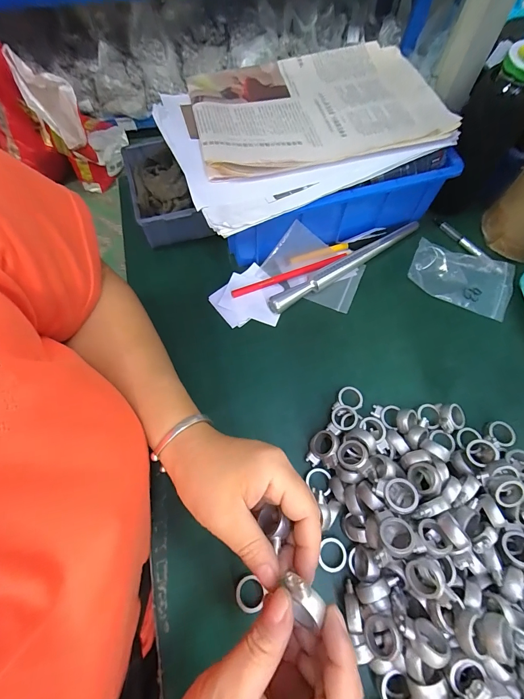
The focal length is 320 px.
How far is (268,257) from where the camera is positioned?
0.387 m

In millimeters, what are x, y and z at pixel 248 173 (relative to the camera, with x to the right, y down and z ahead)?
(-15, -192, 350)

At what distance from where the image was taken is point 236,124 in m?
0.374

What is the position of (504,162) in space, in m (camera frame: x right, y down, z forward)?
(0.295, -0.228, 0.390)

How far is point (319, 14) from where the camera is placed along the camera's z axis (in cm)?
132.4

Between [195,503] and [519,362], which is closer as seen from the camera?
[195,503]

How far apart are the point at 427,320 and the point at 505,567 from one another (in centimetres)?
24.6

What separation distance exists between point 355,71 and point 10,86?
62.95 inches

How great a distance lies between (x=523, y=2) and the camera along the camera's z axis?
123.5cm

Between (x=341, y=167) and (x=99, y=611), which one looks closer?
(x=99, y=611)

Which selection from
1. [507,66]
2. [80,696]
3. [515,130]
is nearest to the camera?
[80,696]

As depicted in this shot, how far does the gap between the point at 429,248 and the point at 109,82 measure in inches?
88.46

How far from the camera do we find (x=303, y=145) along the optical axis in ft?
1.174

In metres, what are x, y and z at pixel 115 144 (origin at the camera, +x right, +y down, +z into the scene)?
(-0.707, -0.988, 1.541)

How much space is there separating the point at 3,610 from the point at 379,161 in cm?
45.2

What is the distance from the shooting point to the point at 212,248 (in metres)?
0.432

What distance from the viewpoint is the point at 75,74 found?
6.466 ft

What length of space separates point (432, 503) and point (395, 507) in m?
0.035

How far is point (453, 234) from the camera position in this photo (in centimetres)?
43.2

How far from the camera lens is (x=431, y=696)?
0.710 ft

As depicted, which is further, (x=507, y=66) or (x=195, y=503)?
(x=507, y=66)

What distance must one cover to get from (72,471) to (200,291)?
26.9 cm

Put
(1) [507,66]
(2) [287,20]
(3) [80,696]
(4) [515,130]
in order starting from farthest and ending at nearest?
(2) [287,20], (4) [515,130], (1) [507,66], (3) [80,696]
